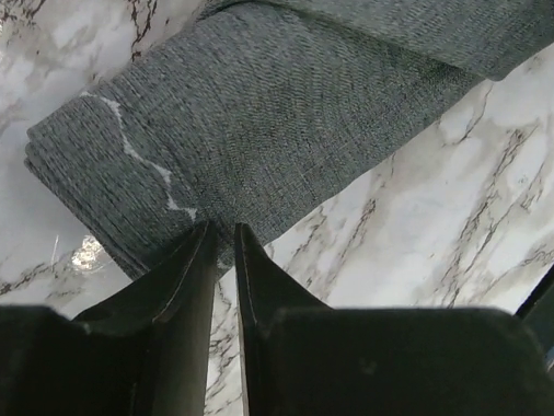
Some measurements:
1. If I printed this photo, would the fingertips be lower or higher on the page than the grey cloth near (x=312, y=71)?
The fingertips are lower in the photo.
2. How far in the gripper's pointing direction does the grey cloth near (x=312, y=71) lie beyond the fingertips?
I'd say 3.5 cm.
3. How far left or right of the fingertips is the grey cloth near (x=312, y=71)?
Maybe 3.1 cm to the right.
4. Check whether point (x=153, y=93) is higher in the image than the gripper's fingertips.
Yes.
